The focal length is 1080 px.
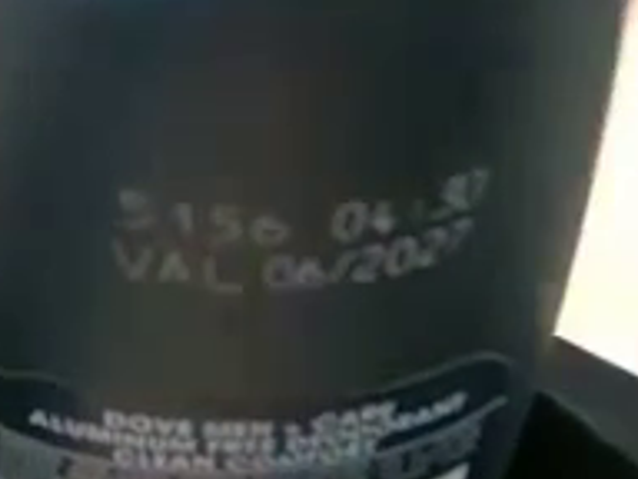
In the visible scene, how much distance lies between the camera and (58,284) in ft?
0.208

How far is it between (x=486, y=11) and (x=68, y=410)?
0.034 meters

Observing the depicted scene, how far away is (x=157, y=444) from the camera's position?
0.220 ft

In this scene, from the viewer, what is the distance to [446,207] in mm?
66

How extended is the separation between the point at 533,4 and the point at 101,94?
24mm

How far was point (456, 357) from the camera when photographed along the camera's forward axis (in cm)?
7.2

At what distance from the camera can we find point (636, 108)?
0.530 m

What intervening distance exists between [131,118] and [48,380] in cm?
1.9

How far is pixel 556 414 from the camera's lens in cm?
8.3

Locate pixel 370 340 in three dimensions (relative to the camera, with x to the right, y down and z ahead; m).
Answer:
(0.003, 0.006, 0.067)

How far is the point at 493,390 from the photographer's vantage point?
77mm

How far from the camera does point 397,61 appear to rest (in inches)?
2.34

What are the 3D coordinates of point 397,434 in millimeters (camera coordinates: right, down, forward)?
(4, 12, 72)

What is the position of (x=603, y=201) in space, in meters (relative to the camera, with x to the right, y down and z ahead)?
(0.114, -0.017, 0.487)

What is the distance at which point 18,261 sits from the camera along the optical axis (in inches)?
2.51

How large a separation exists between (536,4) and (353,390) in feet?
0.082
